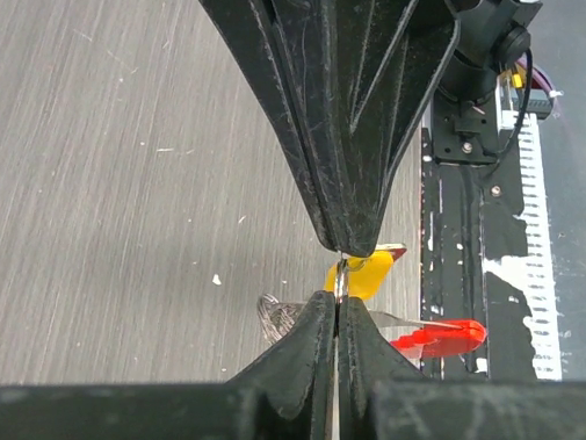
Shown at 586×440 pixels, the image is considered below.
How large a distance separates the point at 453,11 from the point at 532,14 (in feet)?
1.064

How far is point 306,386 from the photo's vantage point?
0.263 feet

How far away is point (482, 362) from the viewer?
16.97 inches

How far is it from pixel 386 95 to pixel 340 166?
0.031 m

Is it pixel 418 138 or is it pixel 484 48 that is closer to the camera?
pixel 484 48

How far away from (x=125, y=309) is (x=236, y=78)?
0.274 meters

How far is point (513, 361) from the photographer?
42.8 centimetres

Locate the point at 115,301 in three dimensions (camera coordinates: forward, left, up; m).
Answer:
(0.472, 0.161, -0.075)

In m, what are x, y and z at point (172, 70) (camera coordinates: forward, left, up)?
(0.580, 0.132, 0.166)

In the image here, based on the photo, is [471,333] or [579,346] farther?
[579,346]

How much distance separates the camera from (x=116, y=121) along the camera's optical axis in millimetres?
554

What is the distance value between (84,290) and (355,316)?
41.5cm

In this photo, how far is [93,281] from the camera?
48.1 centimetres

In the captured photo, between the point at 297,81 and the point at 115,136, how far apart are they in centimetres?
46.0

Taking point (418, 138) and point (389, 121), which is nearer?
point (389, 121)

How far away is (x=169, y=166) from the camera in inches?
20.81

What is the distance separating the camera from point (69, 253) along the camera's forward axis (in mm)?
494

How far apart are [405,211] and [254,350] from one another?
0.198 metres

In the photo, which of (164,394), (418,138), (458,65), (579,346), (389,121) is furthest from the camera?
(418,138)

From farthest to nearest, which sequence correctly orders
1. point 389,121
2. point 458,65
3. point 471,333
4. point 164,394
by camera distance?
1. point 458,65
2. point 471,333
3. point 389,121
4. point 164,394

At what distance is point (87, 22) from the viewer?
2.008ft

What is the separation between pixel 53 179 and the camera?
20.77 inches

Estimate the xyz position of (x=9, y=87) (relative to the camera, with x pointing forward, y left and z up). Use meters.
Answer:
(0.578, 0.304, 0.142)
